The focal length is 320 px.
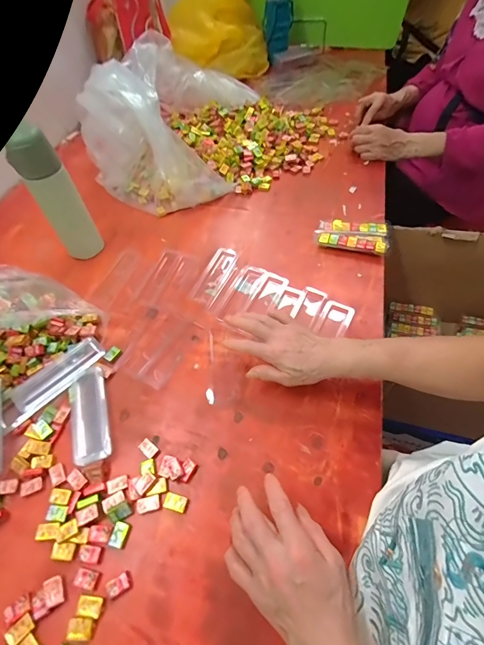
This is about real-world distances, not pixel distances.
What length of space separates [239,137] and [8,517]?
887 mm

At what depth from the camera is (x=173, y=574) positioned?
0.357 meters

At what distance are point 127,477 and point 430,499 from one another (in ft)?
1.125

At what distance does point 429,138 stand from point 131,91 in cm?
65.5

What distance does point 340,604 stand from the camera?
0.267 m

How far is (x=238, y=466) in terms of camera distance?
41.8cm

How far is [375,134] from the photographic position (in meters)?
0.736

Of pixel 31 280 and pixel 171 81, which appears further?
pixel 171 81

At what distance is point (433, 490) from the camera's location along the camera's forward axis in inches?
9.54

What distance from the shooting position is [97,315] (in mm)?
549

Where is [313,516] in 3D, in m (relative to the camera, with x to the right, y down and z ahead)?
(0.085, 0.230, 0.381)

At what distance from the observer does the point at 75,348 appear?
522 mm

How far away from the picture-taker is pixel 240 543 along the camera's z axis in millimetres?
301

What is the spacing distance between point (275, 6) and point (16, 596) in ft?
5.070

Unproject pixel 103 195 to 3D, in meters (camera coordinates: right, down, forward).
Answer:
(-0.335, -0.309, 0.776)

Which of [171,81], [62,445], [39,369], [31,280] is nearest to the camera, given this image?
[62,445]

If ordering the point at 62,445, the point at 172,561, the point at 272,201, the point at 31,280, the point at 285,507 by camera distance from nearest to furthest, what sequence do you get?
the point at 285,507 → the point at 172,561 → the point at 62,445 → the point at 31,280 → the point at 272,201

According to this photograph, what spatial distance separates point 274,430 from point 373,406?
0.468 feet

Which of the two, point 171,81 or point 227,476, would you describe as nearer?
point 227,476

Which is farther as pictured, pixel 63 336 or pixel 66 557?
pixel 63 336

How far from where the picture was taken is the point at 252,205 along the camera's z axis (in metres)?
0.713

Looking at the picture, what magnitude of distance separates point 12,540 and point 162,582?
0.193m

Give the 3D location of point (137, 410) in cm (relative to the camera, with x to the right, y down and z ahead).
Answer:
(-15.4, 13.0, 47.1)
